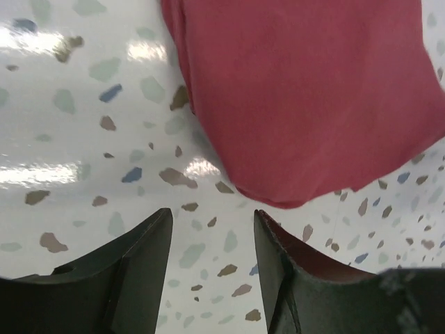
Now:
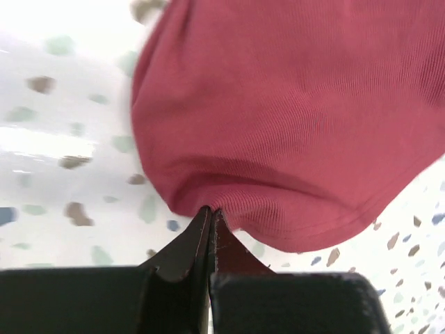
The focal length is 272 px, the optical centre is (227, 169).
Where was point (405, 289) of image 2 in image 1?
[388, 249]
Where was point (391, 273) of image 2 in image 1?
[370, 236]
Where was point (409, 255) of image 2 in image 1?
[383, 217]
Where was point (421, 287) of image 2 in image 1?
[402, 244]
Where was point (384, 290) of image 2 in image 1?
[366, 254]
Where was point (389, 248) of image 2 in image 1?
[361, 214]
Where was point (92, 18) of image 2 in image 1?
[21, 70]
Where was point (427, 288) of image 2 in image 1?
[410, 243]
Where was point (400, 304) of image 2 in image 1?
[386, 264]
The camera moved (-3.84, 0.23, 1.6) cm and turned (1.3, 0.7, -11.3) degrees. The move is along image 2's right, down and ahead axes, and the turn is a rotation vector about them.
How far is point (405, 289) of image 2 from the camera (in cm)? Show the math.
Same point in image 1: (388, 249)
Lens distortion: small
With the camera's turn undone = (388, 249) rotated by (-1.3, -0.7, 11.3) degrees = (365, 285)
Disparity in x = 365 - 405 = -40 px
Pixels from centre = 365 - 227 = 138 px
Depth = (focal length × move right - pixels from centre × move ahead) / disparity = (272 × (-3.84) - 138 × 1.6) / (-40) = (-1044.48 - 220.8) / (-40) = -1265.28 / (-40) = 31.6 cm
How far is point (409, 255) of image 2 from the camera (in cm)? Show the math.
Same point in image 1: (383, 217)
Lens distortion: small
With the camera's turn undone = (383, 217) rotated by (-1.3, -0.7, 11.3) degrees = (366, 252)
Disparity in x = 366 - 409 = -43 px
Pixels from centre = 366 - 227 = 139 px
Depth = (focal length × move right - pixels from centre × move ahead) / disparity = (272 × (-3.84) - 139 × 1.6) / (-43) = (-1044.48 - 222.4) / (-43) = -1266.88 / (-43) = 29.5 cm
